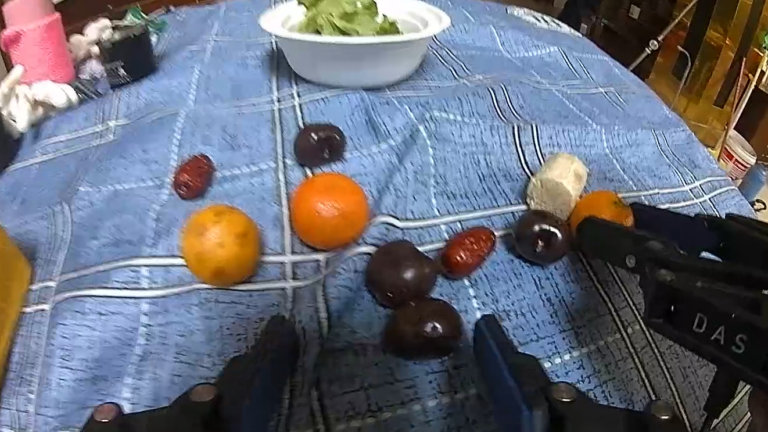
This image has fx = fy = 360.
The estimated width of the dark plum is 1 in.
Ranking the red date and the dark plum by depth, the farther comes out as the red date.
